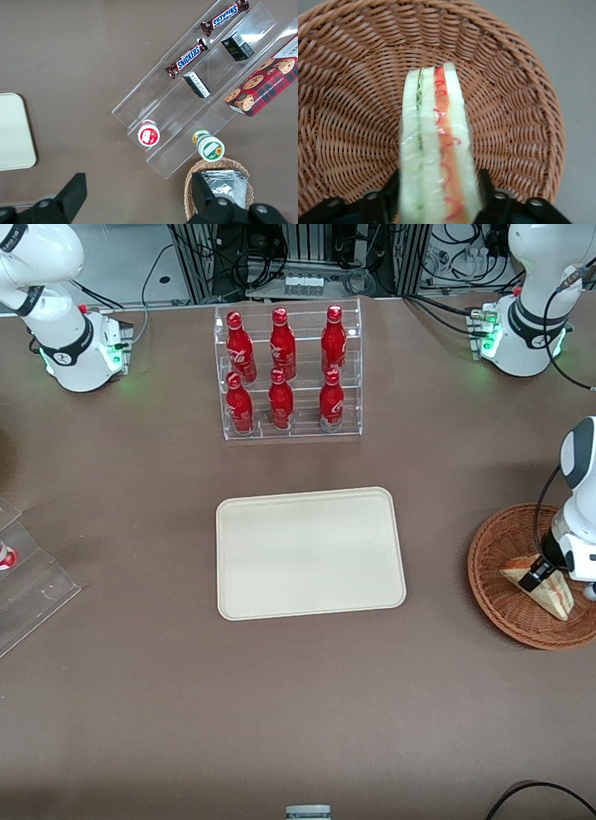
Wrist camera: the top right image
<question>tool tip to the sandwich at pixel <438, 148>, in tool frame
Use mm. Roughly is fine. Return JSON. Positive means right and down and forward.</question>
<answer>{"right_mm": -1, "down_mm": -32, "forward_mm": -19}</answer>
